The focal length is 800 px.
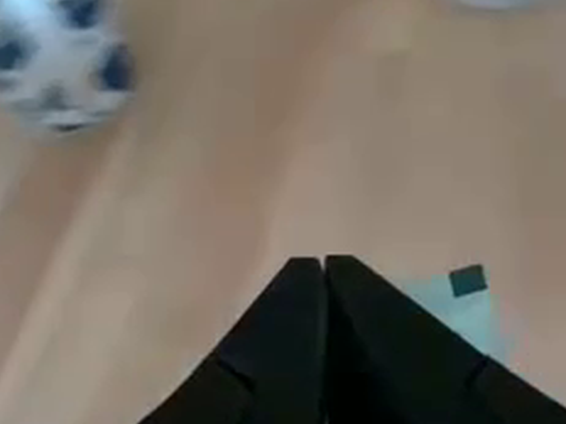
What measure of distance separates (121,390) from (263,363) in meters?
0.230

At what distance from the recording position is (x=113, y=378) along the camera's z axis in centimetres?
29.4

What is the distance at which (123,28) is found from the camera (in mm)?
449

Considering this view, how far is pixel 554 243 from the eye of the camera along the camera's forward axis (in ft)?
0.940

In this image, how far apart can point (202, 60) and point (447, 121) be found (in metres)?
0.139

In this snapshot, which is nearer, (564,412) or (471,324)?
(564,412)

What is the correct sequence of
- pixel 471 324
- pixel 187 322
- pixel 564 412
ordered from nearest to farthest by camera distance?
pixel 564 412 → pixel 471 324 → pixel 187 322

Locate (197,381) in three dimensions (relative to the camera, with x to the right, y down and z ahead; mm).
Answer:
(-8, 15, 70)

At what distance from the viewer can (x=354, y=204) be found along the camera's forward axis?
0.321m

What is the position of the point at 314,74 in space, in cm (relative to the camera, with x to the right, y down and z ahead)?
(1.4, -6.6, 38.0)

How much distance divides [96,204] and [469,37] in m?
0.188

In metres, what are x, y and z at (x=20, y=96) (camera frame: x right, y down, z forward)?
(-0.127, -0.056, 0.371)

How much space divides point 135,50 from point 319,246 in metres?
0.185

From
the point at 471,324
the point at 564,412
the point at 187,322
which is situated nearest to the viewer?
the point at 564,412

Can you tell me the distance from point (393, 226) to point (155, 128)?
136mm

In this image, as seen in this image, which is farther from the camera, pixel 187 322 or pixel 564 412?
pixel 187 322

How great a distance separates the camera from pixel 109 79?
0.389 meters

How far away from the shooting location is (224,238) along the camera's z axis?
325 millimetres

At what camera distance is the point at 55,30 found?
346 millimetres

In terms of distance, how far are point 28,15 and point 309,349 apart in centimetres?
29.7

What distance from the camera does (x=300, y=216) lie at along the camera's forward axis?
0.323 metres

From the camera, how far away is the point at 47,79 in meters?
0.362
